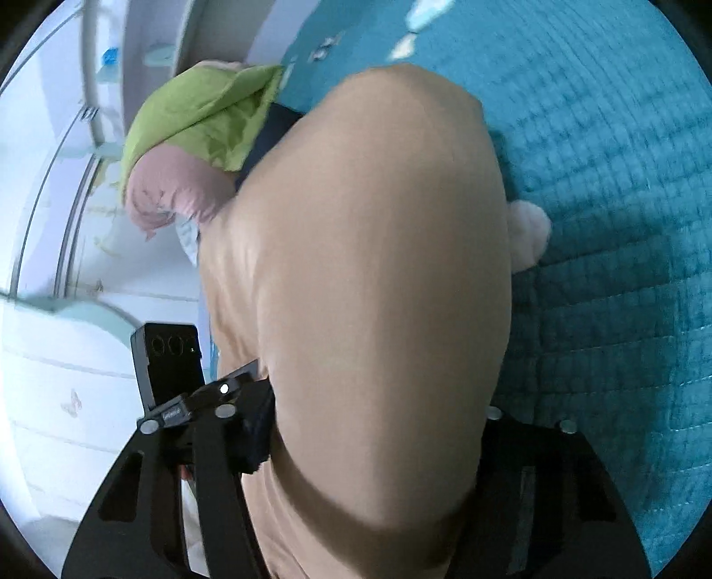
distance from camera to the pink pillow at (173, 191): 59 cm
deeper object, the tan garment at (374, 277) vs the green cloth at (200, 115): the green cloth
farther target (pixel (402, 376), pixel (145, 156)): pixel (145, 156)
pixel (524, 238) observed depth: 11 cm
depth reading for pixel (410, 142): 7 cm
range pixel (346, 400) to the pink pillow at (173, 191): 78 cm
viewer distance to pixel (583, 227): 8 cm
